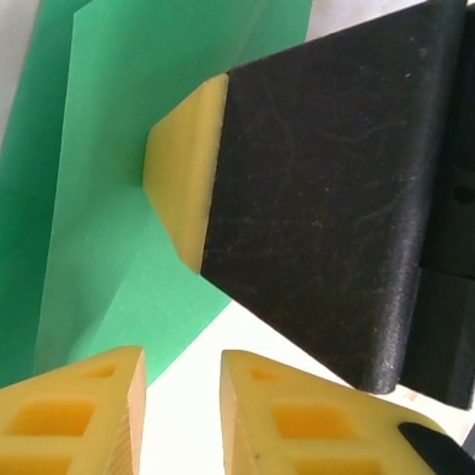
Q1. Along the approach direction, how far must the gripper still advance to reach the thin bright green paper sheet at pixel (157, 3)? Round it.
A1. 3 inches

